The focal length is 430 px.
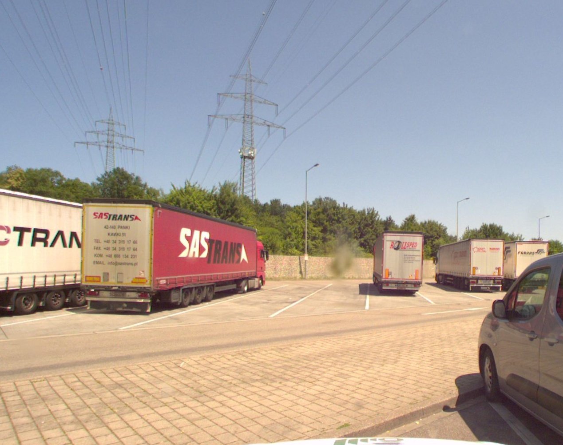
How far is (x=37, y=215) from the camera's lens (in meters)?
16.9

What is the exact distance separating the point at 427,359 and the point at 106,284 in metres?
12.9

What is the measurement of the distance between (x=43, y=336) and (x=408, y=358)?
9.77 meters

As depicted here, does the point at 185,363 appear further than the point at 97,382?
Yes

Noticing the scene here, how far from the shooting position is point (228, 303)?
2060 centimetres

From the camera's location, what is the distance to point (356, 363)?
256 inches

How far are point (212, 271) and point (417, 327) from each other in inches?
511

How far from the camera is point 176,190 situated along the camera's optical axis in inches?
1816

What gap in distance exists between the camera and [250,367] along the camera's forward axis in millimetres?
6380

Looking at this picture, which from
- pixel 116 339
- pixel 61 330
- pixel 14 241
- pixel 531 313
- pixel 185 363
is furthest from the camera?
pixel 14 241

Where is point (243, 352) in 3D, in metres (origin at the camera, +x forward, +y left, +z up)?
(7.47, 0.60, -2.22)

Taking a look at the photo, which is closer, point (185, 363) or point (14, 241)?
point (185, 363)

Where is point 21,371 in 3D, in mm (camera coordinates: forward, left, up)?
(7328, 3917, -2322)

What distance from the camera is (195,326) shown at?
13.3 meters

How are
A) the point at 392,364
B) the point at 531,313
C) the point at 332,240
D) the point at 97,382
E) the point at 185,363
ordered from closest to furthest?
1. the point at 531,313
2. the point at 97,382
3. the point at 392,364
4. the point at 185,363
5. the point at 332,240

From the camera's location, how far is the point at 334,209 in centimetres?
5848

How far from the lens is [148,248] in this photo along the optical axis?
52.4 ft

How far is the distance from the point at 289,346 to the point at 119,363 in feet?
9.31

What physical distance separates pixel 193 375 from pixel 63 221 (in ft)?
45.8

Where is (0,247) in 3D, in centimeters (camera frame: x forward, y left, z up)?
(1541, 853, -89)

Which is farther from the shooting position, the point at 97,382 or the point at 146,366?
the point at 146,366

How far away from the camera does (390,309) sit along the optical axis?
1815cm

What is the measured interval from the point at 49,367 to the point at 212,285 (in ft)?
47.3
